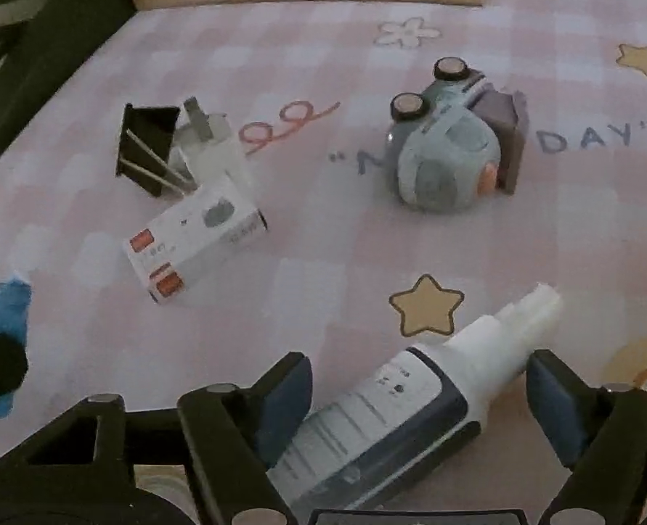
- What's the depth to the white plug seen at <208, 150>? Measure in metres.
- 0.224 m
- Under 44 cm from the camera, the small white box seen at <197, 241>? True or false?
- true
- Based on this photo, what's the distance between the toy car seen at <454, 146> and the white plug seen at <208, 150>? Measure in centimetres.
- 10.4 cm
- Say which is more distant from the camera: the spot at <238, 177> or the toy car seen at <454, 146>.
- the spot at <238, 177>
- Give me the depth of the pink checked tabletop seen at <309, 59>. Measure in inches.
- 11.8 in
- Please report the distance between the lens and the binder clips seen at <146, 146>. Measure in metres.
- 0.231 m
